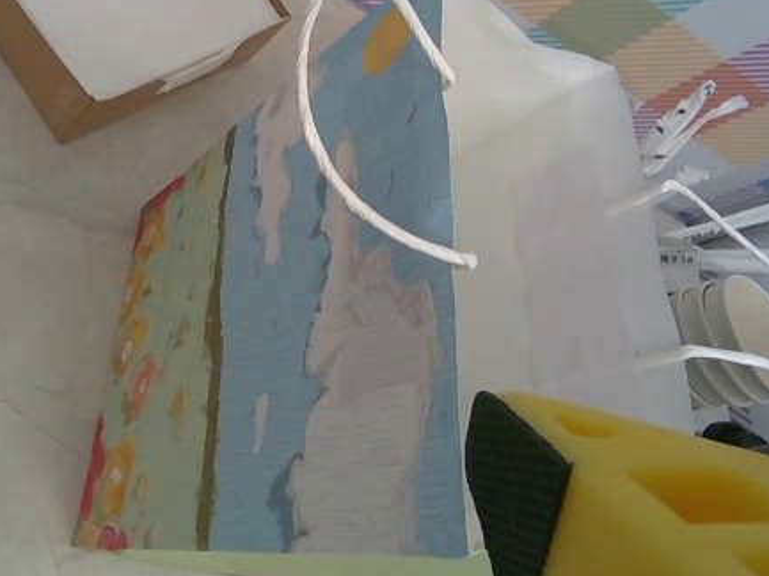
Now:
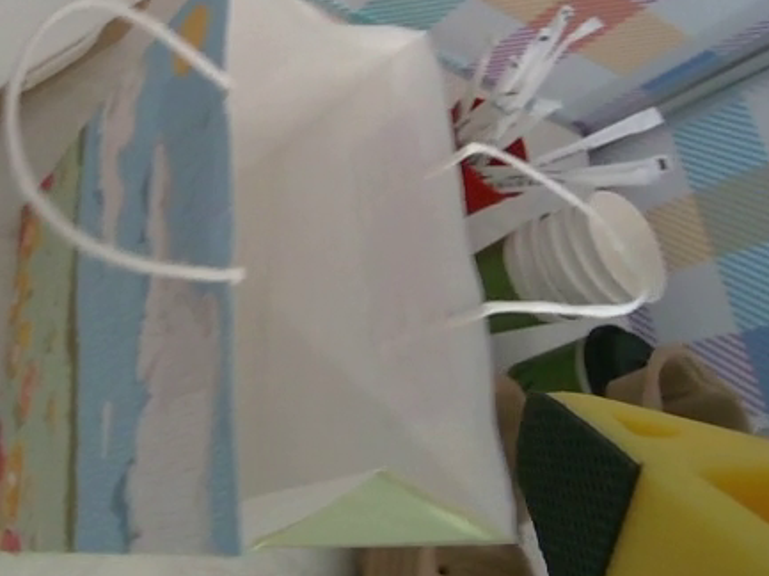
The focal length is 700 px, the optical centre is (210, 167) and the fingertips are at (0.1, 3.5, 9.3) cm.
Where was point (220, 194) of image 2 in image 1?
[432, 183]
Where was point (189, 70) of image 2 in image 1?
[385, 66]
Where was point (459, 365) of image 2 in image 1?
[651, 407]
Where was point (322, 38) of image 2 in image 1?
[512, 55]
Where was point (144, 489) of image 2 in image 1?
[316, 485]
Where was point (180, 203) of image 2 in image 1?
[372, 196]
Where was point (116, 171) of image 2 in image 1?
[280, 167]
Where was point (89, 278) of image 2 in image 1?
[239, 271]
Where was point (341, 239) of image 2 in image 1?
[506, 268]
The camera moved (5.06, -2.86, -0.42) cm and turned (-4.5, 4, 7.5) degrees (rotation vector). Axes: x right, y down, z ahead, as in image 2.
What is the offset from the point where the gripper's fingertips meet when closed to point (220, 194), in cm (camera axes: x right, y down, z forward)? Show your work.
Match in image 1: (432, 183)
Lens distortion: small
With the camera's turn undone = (432, 183) rotated by (4.5, -4, -7.5) degrees = (377, 103)
Parallax in x = 377 − 220 = 157 px
Pixels from centre = 377 − 210 = 167 px
Depth = (focal length × move right − pixels from centre × move ahead) ÷ parallax = (700 × 5.06 − 167 × (-0.42)) ÷ 157 = (3542 − (-70.14)) ÷ 157 = 3612.14 ÷ 157 = 23.0 cm
Right of the camera = (x − centre x) × depth ÷ focal length = (220 − 210) × 23.0 ÷ 700 = 0.3 cm
Down from the camera = (y − centre y) × depth ÷ focal length = (194 − 167) × 23.0 ÷ 700 = 0.9 cm
Offset = (right, down, depth) − fingertips = (0.3, 0.9, 23.0) − (0.1, 3.5, 9.3) = (0.2, -2.6, 13.7) cm
Is that point where the fingertips would close? no
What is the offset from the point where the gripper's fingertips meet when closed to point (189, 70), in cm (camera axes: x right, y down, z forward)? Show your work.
Match in image 1: (385, 66)
Lens distortion: small
With the camera's turn undone = (385, 66) rotated by (4.5, -4, -7.5) degrees = (318, -8)
Parallax in x = 318 − 189 = 129 px
Pixels from centre = 318 − 210 = 108 px
Depth = (focal length × move right − pixels from centre × move ahead) ÷ parallax = (700 × 5.06 − 108 × (-0.42)) ÷ 129 = (3542 − (-45.36)) ÷ 129 = 3587.36 ÷ 129 = 27.8 cm
Right of the camera = (x − centre x) × depth ÷ focal length = (189 − 210) × 27.8 ÷ 700 = -0.8 cm
Down from the camera = (y − centre y) × depth ÷ focal length = (70 − 167) × 27.8 ÷ 700 = -3.9 cm
Offset = (right, down, depth) − fingertips = (-0.8, -3.9, 27.8) − (0.1, 3.5, 9.3) = (-0.9, -7.4, 18.5) cm
Is that point where the fingertips would close? no
